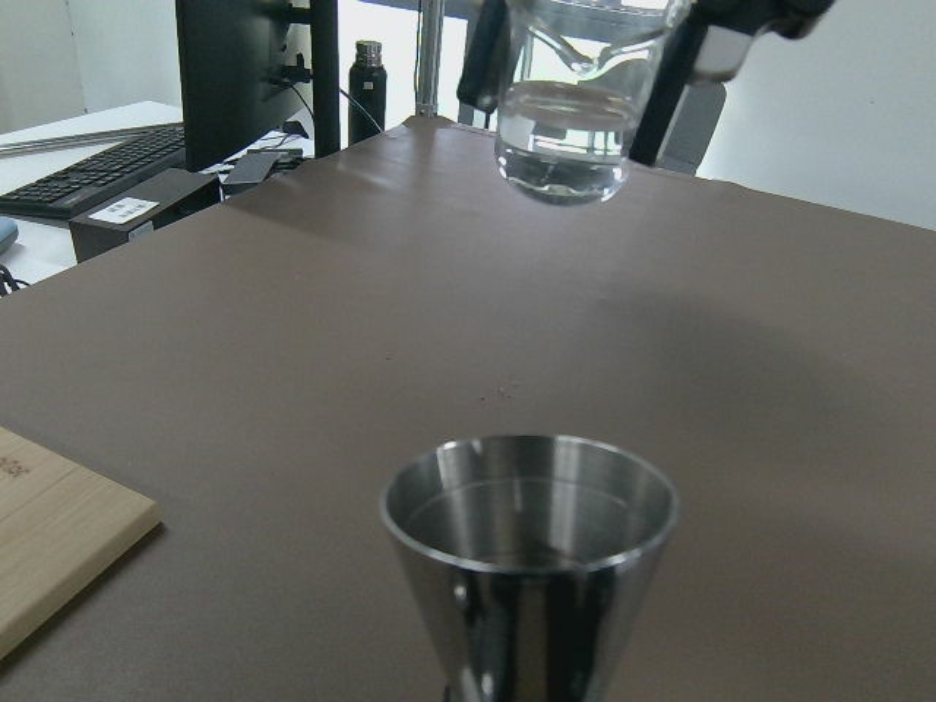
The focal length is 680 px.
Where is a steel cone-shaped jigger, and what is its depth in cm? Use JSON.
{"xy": [531, 537], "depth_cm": 13.5}
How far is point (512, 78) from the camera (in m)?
0.18
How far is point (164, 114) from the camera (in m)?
1.44
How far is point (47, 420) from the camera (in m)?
0.48
